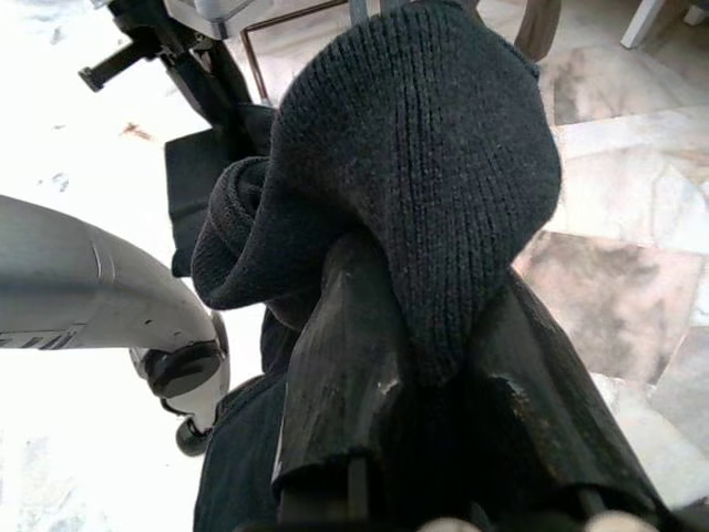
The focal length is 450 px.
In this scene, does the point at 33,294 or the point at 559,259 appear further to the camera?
the point at 559,259

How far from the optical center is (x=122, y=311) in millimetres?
323

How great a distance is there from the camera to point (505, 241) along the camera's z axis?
6.0cm

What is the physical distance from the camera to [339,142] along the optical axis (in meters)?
0.068

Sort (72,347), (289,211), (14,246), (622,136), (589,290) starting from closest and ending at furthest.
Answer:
(289,211) < (14,246) < (72,347) < (589,290) < (622,136)

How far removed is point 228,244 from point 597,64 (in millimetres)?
1351

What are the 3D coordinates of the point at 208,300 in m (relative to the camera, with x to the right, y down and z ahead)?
(-0.039, 0.010, 0.117)

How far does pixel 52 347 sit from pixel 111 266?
0.213ft

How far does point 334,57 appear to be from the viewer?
65 millimetres

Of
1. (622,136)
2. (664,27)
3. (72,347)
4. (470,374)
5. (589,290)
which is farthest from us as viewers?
(664,27)

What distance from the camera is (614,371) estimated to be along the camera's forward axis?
0.781 meters

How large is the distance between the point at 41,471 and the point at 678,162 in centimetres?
138.8

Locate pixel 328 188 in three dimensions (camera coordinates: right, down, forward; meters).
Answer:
(-0.005, -0.012, 0.076)

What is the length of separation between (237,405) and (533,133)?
0.105 metres

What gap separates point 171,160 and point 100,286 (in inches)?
3.97

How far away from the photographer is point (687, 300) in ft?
2.733

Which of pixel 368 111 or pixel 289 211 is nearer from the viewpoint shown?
pixel 368 111

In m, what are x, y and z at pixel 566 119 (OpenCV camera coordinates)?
(0.509, -0.343, 1.080)

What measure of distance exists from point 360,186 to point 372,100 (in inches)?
0.49

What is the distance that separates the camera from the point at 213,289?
11.7 cm

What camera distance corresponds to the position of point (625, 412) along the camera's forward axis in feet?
2.446

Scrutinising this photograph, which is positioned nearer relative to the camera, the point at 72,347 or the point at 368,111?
the point at 368,111

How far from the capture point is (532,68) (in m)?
0.067
